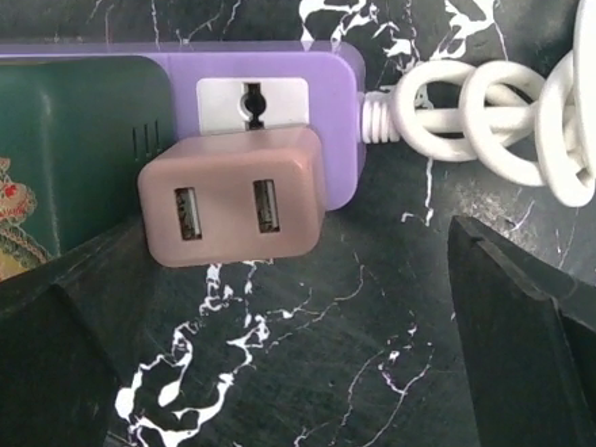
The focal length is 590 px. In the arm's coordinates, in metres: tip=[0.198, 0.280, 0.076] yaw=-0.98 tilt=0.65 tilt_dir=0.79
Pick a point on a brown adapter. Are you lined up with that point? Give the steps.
Brown adapter: at (230, 194)
Going straight down, the gripper lands at: (300, 228)
Gap right in the picture ≈ -0.013 m
Gap up in the picture ≈ 0.013 m
Picture right, in the arm's axes = (cos(yaw), sin(yaw)) = (cos(-0.98), sin(-0.98)) = (0.557, -0.830)
Picture up, in the arm's axes = (-sin(yaw), cos(yaw)) = (0.830, 0.557)
Move = gap right × picture right + gap up × picture up = -0.013 × (0.557, -0.830) + 0.013 × (0.830, 0.557) = (0.004, 0.018) m
Goal = tip + move = (0.198, 0.280) + (0.004, 0.018) = (0.202, 0.298) m
Distance to move = √(0.004² + 0.018²) = 0.018 m
Lined up (within 0.02 m)? 0.018 < 0.02, so yes
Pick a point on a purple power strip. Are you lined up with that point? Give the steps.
Purple power strip: at (325, 98)
Going straight down, the gripper lands at: (300, 228)
Gap right in the picture ≈ 0.003 m
Gap up in the picture ≈ 0.029 m
Picture right, in the arm's axes = (cos(yaw), sin(yaw)) = (cos(-0.98), sin(-0.98)) = (0.557, -0.830)
Picture up, in the arm's axes = (-sin(yaw), cos(yaw)) = (0.830, 0.557)
Move = gap right × picture right + gap up × picture up = 0.003 × (0.557, -0.830) + 0.029 × (0.830, 0.557) = (0.026, 0.014) m
Goal = tip + move = (0.198, 0.280) + (0.026, 0.014) = (0.224, 0.294) m
Distance to move = √(0.026² + 0.014²) = 0.030 m
Lined up (within 0.02 m)? 0.030 ≥ 0.02, so no
